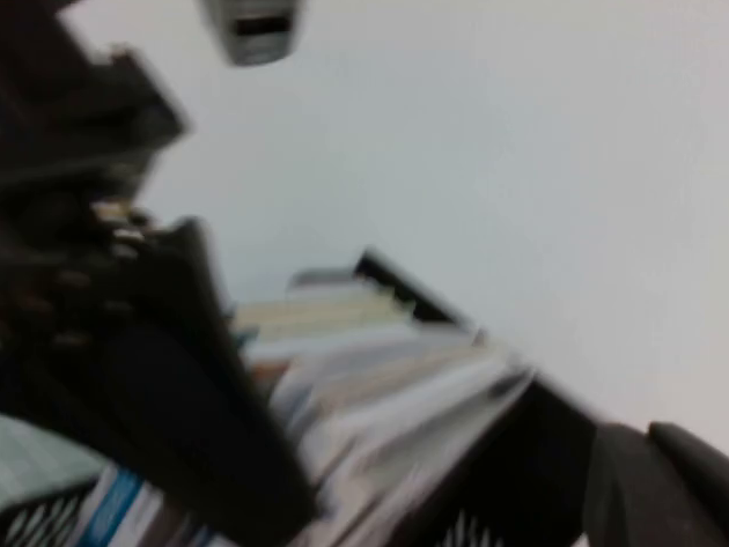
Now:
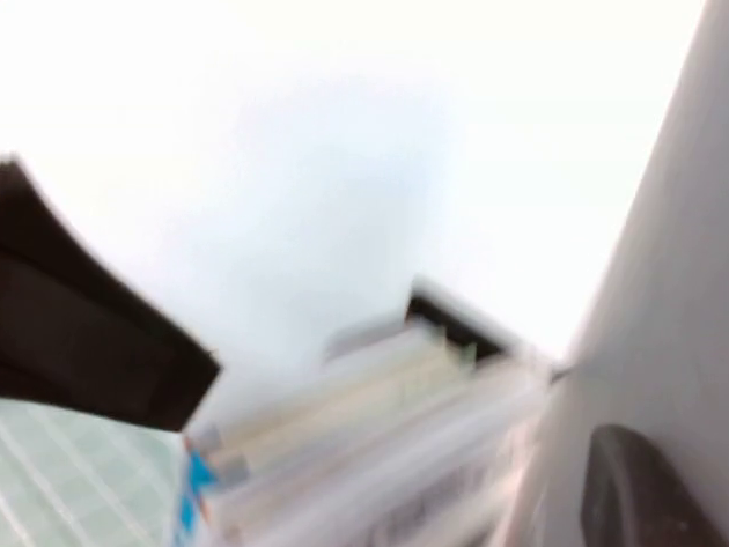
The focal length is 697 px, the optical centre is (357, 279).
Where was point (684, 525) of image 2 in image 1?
on the gripper
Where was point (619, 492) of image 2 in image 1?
on the gripper
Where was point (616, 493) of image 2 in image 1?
on the gripper
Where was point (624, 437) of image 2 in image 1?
on the gripper
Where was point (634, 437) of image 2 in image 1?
on the gripper
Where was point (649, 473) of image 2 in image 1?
on the gripper
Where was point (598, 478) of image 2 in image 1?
on the gripper
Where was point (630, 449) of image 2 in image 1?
on the gripper
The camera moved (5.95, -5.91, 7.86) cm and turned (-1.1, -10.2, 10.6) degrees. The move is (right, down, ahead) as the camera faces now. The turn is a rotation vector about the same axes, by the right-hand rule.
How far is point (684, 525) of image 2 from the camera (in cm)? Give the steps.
In image 1: it moves with the camera, so can't triangulate
Depth: about 8.2 cm
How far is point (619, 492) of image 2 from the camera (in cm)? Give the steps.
In image 1: it moves with the camera, so can't triangulate
Depth: about 9.2 cm
